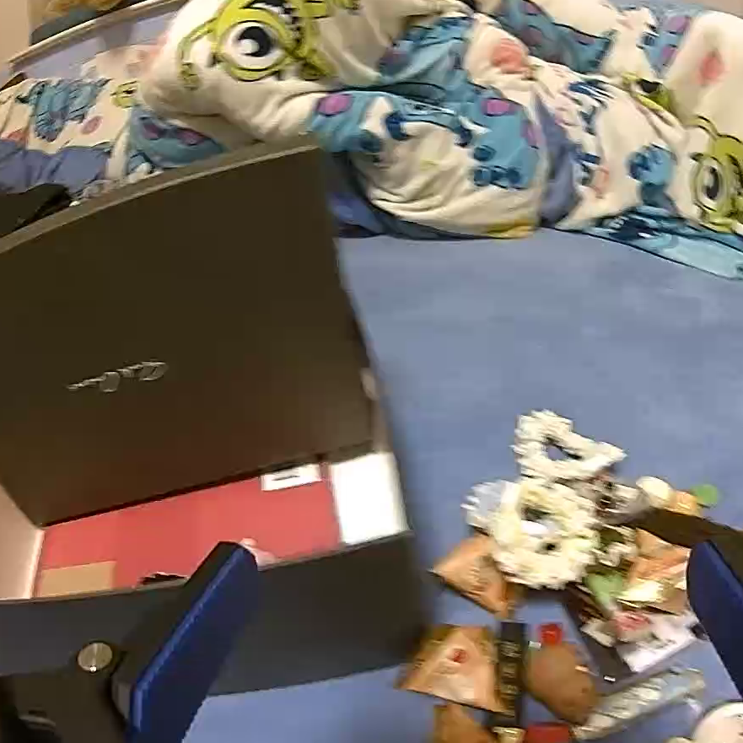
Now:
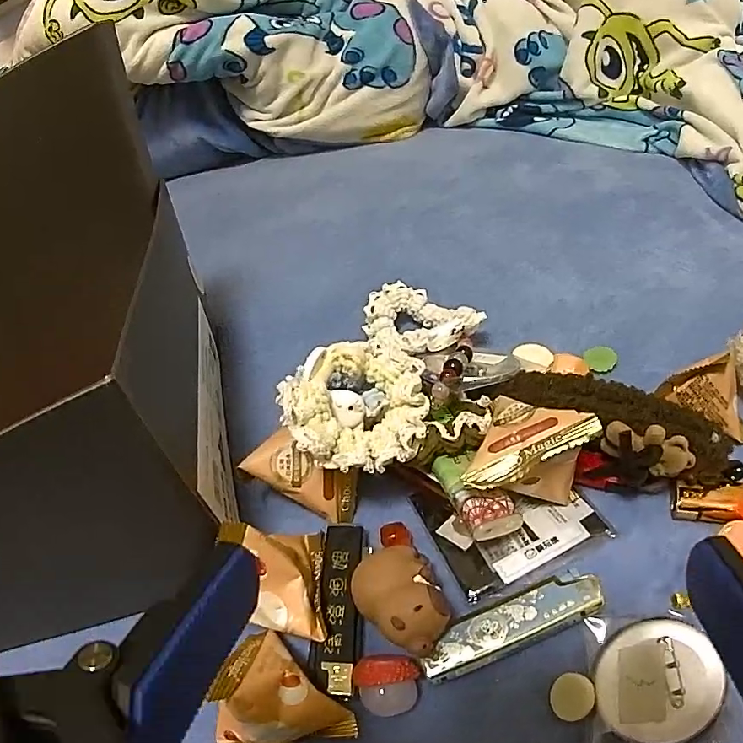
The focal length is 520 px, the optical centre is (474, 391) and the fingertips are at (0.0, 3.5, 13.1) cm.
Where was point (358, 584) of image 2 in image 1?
[537, 671]
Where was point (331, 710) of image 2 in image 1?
out of view
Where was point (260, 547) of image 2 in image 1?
[464, 642]
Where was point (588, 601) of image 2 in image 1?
[692, 687]
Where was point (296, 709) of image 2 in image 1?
out of view
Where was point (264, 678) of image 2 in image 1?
[469, 741]
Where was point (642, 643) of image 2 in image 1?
[725, 717]
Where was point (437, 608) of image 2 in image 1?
[593, 690]
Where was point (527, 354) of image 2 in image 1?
[652, 487]
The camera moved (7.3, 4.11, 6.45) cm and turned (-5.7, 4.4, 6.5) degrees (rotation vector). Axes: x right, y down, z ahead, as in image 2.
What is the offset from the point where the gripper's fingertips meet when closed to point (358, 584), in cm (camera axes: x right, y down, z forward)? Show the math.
Match in image 1: (537, 671)
Lens distortion: too large to triangulate
Depth ≈ 18.9 cm
Right of the camera ≈ -4.5 cm
Down from the camera ≈ 7.5 cm
Offset = (right, down, depth) - fingertips = (-4.5, 7.5, 18.9) - (0.0, 3.5, 13.1) = (-4.5, 4.0, 5.8) cm
Is that point where the fingertips would close? no
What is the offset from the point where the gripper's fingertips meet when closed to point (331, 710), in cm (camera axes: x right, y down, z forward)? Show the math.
Match in image 1: out of view, so can't triangulate
Depth ≈ 16.2 cm
Right of the camera ≈ -5.3 cm
Down from the camera ≈ 11.9 cm
Offset = (right, down, depth) - fingertips = (-5.3, 11.9, 16.2) - (0.0, 3.5, 13.1) = (-5.3, 8.4, 3.1) cm
Is that point where the fingertips would close? no
